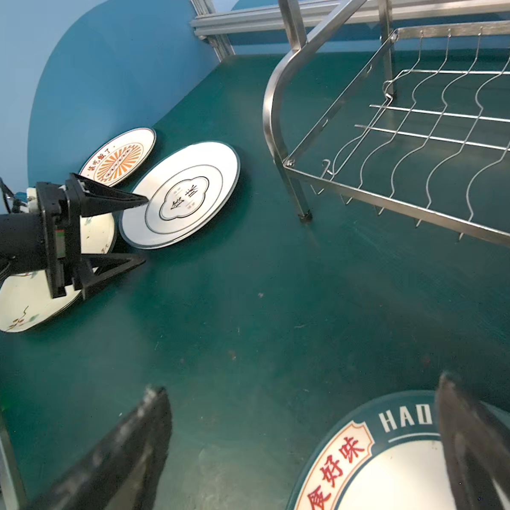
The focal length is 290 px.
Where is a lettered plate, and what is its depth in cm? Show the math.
Pixel: (189, 184)
Edge pixels: (125, 239), (234, 150)
Apparent size = √((234 − 125)² + (239 − 150)²) = 141 px
Real size ≈ 20.5 cm
Distance = focal length × real size / apparent size = 290 × 20.5 / 141 = 42.2 cm
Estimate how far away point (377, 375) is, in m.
0.236
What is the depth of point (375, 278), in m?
0.282
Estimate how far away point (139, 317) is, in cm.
34.9
